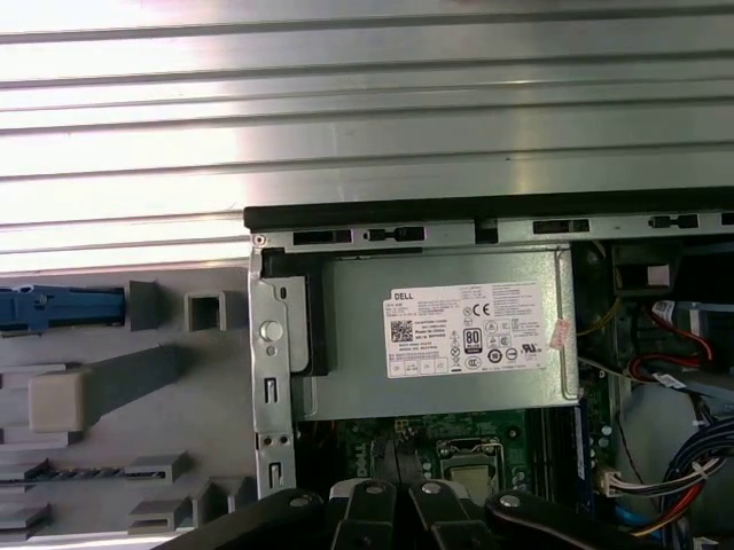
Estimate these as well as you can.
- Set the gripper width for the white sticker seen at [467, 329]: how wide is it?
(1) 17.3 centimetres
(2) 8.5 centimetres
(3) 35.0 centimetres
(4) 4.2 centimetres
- (4) 4.2 centimetres
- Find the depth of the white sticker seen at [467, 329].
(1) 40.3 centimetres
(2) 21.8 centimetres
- (2) 21.8 centimetres
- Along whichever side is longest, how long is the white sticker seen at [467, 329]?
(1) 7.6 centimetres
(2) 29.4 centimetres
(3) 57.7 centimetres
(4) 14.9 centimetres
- (1) 7.6 centimetres
